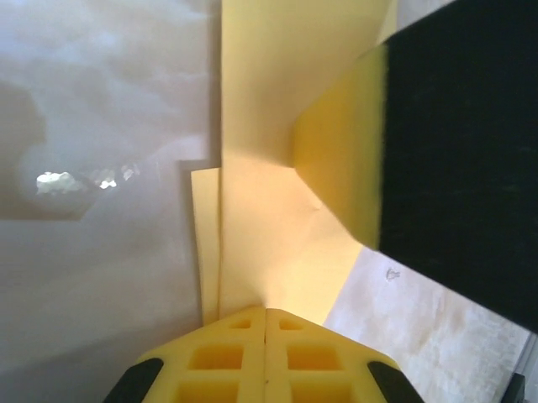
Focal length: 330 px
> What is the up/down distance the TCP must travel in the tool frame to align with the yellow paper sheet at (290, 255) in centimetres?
up 1.1 centimeters
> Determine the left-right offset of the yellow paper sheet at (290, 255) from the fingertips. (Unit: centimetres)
right 0.8 centimeters
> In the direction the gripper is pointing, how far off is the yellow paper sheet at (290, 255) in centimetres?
1.8 centimeters
